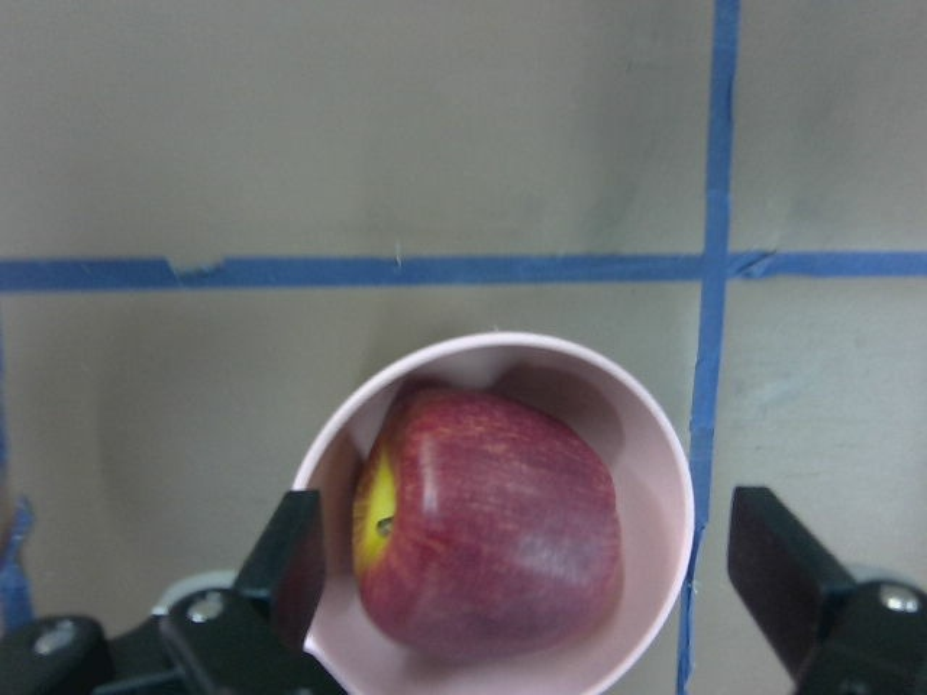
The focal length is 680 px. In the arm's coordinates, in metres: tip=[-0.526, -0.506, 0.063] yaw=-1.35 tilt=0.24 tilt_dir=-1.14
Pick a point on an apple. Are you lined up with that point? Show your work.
Apple: at (487, 539)
Spot straight below the gripper: (505, 483)
Gap right in the image ≈ -0.006 m
Gap up in the image ≈ -0.012 m
Image right, in the arm's axes = (cos(yaw), sin(yaw)) = (cos(-1.35), sin(-1.35)) = (0.219, -0.976)
Image up, in the arm's axes = (-sin(yaw), cos(yaw)) = (0.976, 0.219)
Move = gap right * image right + gap up * image up = -0.006 * (0.219, -0.976) + (-0.012) * (0.976, 0.219) = (-0.013, 0.003) m
Goal = tip + move = (-0.526, -0.506) + (-0.013, 0.003) = (-0.539, -0.503) m
Distance to move = sqrt((-0.013)^2 + 0.003^2) = 0.013 m
Lined up (within 0.02 m)? 0.013 < 0.02, so yes
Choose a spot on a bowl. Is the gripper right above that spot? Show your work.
Bowl: at (555, 375)
Spot straight below the gripper: (505, 483)
Gap right in the image ≈ 0.023 m
Gap up in the image ≈ 0.021 m
Image right, in the arm's axes = (cos(yaw), sin(yaw)) = (cos(-1.35), sin(-1.35)) = (0.219, -0.976)
Image up, in the arm's axes = (-sin(yaw), cos(yaw)) = (0.976, 0.219)
Move = gap right * image right + gap up * image up = 0.023 * (0.219, -0.976) + 0.021 * (0.976, 0.219) = (0.026, -0.018) m
Goal = tip + move = (-0.526, -0.506) + (0.026, -0.018) = (-0.500, -0.524) m
Distance to move = sqrt(0.026^2 + (-0.018)^2) = 0.032 m
Lined up (within 0.02 m)? 0.032 >= 0.02, so no
